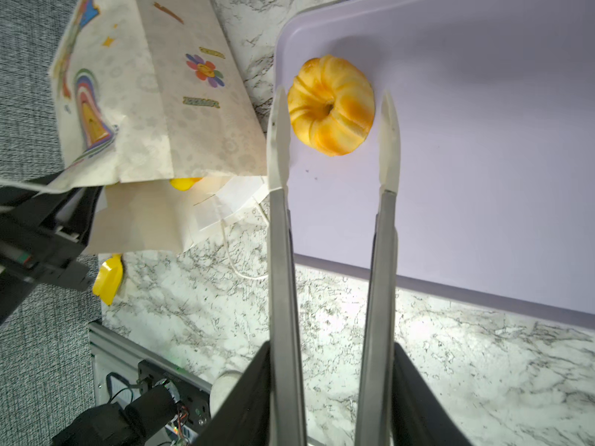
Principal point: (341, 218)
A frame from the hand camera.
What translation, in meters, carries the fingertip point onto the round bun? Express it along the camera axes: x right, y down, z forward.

(-0.002, -0.159, 0.149)

